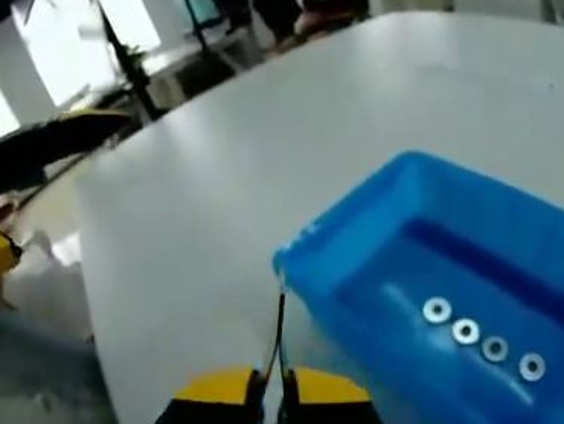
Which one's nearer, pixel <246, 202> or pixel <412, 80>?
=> Pixel <246, 202>.
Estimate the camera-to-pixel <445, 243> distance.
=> Approx. 19.7 cm.
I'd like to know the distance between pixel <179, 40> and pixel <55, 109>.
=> Approx. 187.2 cm.
